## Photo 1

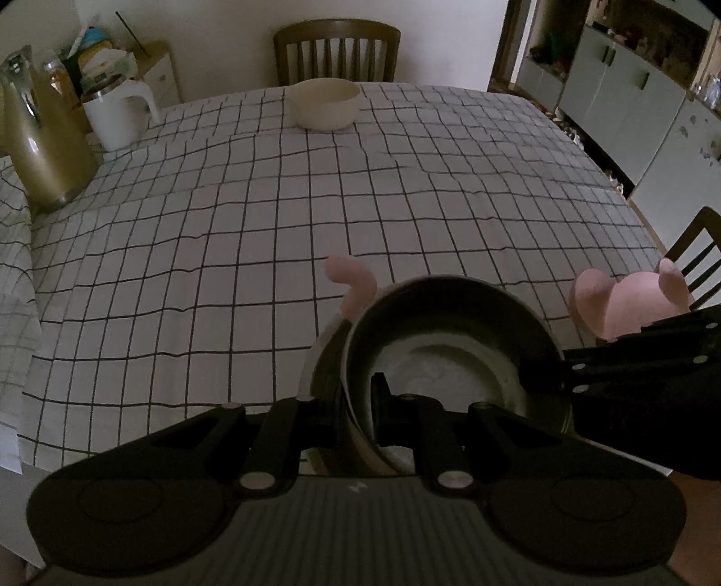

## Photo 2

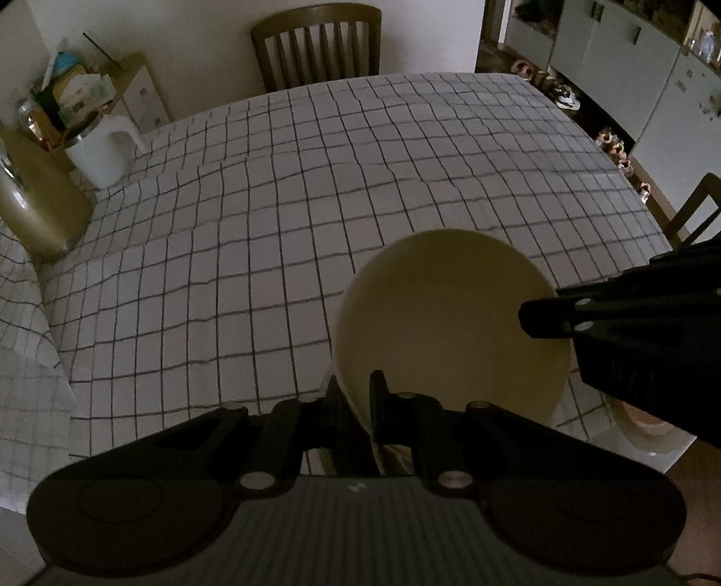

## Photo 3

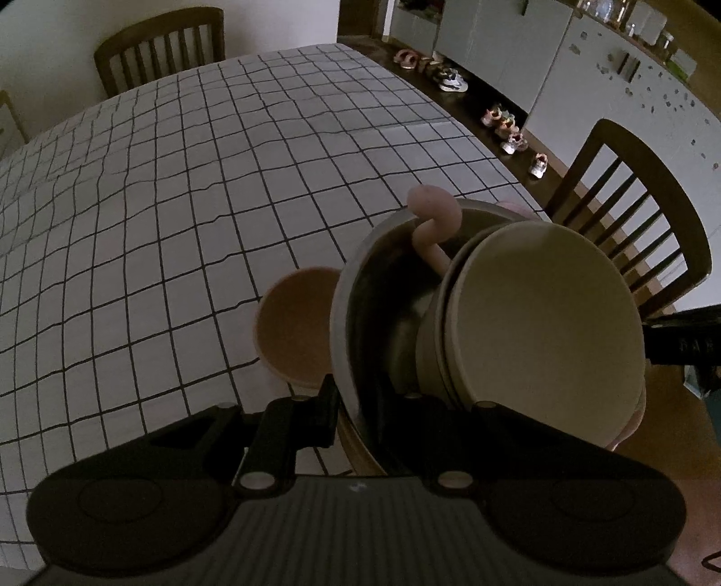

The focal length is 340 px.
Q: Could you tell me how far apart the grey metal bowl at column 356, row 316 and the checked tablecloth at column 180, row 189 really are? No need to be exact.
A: ~26 centimeters
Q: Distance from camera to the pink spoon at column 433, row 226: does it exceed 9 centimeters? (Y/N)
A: Y
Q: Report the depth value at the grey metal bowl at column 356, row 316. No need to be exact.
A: ~16 centimeters
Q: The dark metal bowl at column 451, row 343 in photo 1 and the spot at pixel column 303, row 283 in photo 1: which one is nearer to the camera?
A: the dark metal bowl at column 451, row 343 in photo 1
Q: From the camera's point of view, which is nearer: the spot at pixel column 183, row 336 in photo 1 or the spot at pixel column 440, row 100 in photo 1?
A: the spot at pixel column 183, row 336 in photo 1
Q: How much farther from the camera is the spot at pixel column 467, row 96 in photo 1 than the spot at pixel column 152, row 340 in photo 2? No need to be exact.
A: 26 centimeters
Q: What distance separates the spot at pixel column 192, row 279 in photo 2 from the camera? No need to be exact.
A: ~36 centimeters
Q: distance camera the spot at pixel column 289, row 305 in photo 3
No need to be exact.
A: ~19 centimeters
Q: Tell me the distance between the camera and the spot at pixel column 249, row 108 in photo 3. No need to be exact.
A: ~38 centimeters
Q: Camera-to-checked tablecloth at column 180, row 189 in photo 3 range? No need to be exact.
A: ~30 centimeters
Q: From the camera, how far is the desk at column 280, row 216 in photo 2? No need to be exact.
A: ~40 centimeters
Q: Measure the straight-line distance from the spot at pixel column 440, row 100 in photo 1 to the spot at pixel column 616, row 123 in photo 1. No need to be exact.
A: ~202 centimeters
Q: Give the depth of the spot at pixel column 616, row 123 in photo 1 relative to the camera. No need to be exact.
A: ~153 centimeters
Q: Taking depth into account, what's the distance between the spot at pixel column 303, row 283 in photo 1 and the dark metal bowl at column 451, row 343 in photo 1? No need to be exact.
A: ~17 centimeters
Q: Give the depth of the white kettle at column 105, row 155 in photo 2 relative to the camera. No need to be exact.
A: ~41 centimeters
